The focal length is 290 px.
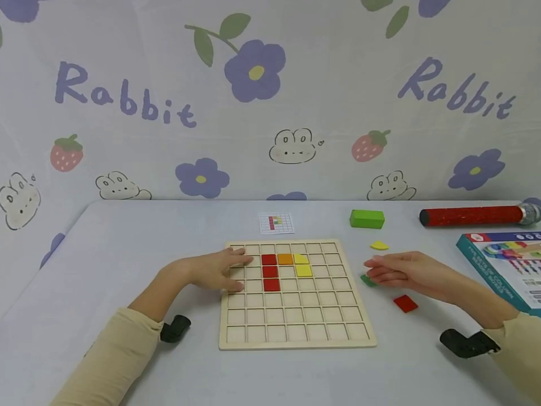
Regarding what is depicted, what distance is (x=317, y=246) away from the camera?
0.573 metres

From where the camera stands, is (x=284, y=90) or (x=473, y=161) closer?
(x=284, y=90)

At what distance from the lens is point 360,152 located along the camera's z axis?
623mm

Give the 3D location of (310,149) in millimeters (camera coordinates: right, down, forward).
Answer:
(82, -121, 611)

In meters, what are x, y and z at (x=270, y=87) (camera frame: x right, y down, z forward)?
(0.000, -0.229, 0.523)

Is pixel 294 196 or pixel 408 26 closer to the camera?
pixel 408 26

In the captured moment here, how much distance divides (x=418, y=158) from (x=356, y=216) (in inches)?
8.14

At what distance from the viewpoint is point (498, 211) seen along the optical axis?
624 millimetres

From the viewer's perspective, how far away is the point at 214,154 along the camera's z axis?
61.0 centimetres

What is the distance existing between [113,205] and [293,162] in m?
0.427

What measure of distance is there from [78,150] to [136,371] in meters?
0.474

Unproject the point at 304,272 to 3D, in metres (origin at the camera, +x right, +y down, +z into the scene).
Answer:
(0.059, 0.134, 0.517)

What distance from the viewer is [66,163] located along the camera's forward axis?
568mm

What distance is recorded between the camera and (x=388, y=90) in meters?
0.549

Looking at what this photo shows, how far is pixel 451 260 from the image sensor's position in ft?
1.831

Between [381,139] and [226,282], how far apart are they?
0.438 meters

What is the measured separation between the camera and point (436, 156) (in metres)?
0.666

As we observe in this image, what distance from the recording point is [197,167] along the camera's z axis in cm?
63.1

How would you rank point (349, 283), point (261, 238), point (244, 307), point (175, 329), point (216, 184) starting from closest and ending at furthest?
point (175, 329)
point (244, 307)
point (349, 283)
point (261, 238)
point (216, 184)

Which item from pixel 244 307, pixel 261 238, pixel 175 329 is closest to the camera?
pixel 175 329

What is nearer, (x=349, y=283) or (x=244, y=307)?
(x=244, y=307)

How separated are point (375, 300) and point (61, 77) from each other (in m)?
0.673

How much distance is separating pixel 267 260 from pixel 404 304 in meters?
0.230
